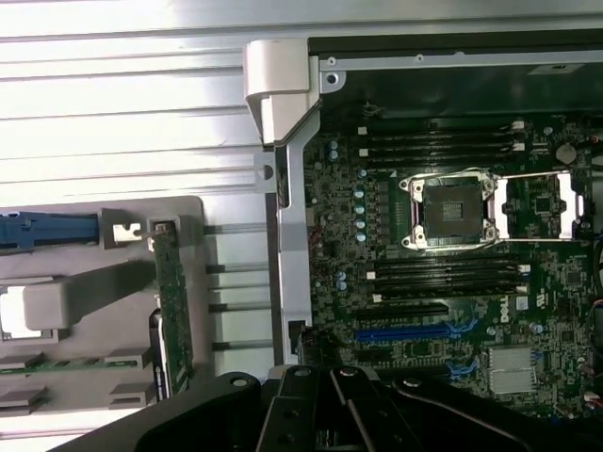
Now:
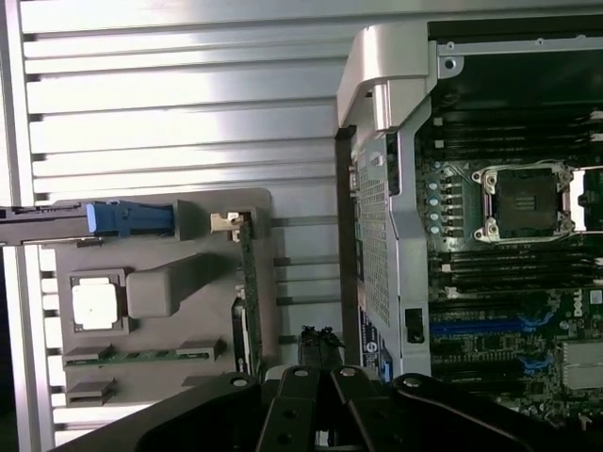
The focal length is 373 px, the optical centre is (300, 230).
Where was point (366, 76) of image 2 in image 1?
[250, 91]
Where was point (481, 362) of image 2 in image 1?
[410, 368]
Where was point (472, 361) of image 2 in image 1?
[401, 367]
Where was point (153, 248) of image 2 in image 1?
[84, 255]
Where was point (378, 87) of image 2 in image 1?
[263, 101]
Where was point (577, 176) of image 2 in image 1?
[500, 185]
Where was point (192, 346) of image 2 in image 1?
[121, 353]
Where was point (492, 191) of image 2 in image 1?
[419, 199]
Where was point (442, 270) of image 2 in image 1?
[367, 278]
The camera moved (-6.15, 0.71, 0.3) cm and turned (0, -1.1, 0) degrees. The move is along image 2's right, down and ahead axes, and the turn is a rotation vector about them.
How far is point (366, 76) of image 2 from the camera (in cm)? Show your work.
Same point in image 1: (250, 91)
Lens distortion: small
Without the rotation = (250, 91) rotated by (0, 1.1, 0) degrees = (257, 91)
Parallax in x = 257 - 366 = -109 px
Pixels from centre = 257 - 300 = -43 px
Depth = (focal length · move right - pixels from centre · move ahead) / parallax = (373 · (-6.15) - (-43) · 0.3) / (-109) = (-2293.95 - (-12.9)) / (-109) = -2281.05 / (-109) = 20.9 cm
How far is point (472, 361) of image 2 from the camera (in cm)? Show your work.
Same point in image 1: (401, 367)
Lens distortion: small
Without the rotation = (401, 367) rotated by (0, 1.1, 0) degrees = (409, 368)
Parallax in x = 409 - 472 = -63 px
Pixels from centre = 409 - 300 = 109 px
Depth = (focal length · move right - pixels from centre · move ahead) / parallax = (373 · (-6.15) - 109 · 0.3) / (-63) = (-2293.95 - 32.7) / (-63) = -2326.65 / (-63) = 36.9 cm
